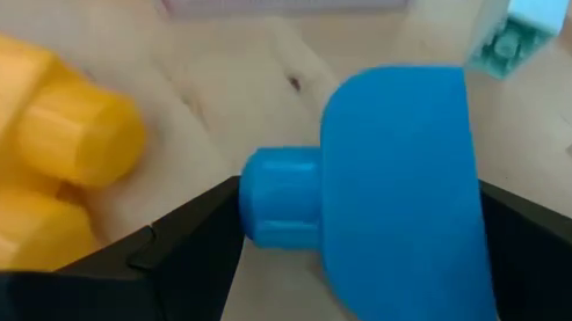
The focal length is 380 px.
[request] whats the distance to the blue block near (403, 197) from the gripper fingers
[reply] 26 millimeters.
